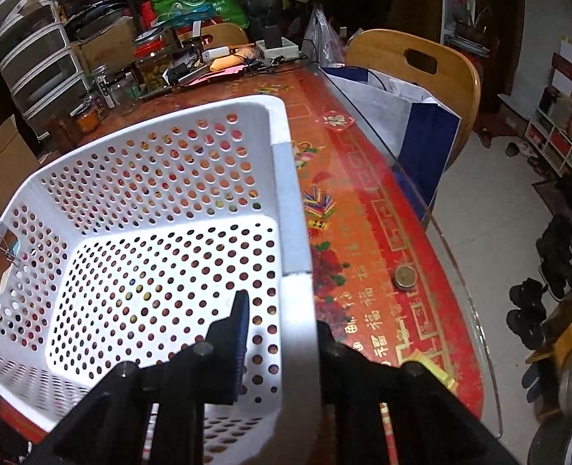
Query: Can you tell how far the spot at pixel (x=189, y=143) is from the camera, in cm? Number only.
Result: 18.7
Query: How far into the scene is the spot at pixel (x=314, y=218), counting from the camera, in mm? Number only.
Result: 264
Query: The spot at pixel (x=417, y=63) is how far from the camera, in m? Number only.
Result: 0.493
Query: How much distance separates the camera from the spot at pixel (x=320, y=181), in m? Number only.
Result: 0.295
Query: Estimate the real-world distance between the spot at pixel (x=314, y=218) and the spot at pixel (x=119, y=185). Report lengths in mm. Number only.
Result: 200
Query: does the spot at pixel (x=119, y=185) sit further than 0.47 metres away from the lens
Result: no
